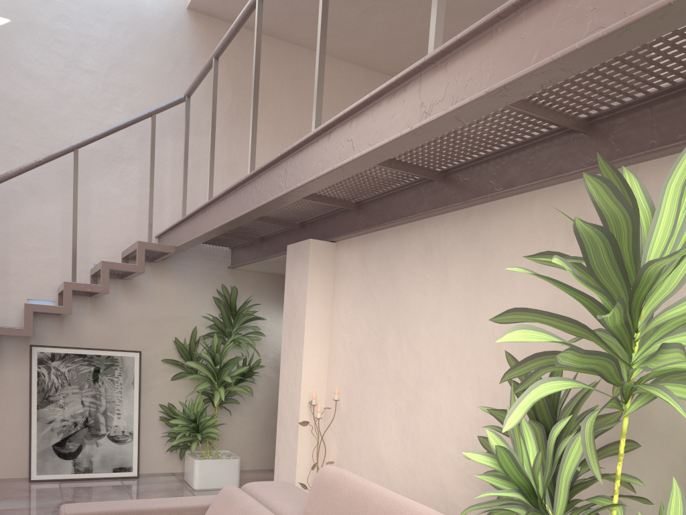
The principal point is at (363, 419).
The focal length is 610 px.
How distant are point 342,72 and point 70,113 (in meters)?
2.71

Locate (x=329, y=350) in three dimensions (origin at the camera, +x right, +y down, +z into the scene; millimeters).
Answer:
(-225, -464, 4057)

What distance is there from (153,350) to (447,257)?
145 inches

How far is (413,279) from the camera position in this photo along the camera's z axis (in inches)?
125

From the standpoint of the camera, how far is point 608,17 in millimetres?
1281

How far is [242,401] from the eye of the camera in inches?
245

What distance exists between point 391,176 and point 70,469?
3.94m

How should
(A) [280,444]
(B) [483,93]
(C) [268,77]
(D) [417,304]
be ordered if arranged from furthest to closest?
(C) [268,77] > (A) [280,444] > (D) [417,304] > (B) [483,93]

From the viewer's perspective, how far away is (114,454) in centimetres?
553

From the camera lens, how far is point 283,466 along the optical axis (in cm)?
427

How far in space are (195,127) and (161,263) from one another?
4.24 feet

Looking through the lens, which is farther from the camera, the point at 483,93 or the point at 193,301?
the point at 193,301

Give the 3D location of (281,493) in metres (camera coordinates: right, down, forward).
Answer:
(-0.36, 0.32, 2.63)

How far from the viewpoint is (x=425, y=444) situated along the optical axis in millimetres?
3081

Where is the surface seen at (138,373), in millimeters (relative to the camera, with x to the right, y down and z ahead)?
(-2072, -423, 5586)

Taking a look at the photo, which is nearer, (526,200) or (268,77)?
(526,200)

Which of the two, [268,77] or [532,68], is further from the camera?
[268,77]

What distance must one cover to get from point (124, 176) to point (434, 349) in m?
3.90

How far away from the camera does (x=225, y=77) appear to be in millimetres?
5712

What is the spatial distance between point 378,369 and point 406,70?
1.79m

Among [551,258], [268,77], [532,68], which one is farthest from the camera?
[268,77]

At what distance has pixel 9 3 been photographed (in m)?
4.84

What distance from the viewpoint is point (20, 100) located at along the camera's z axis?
4967 mm
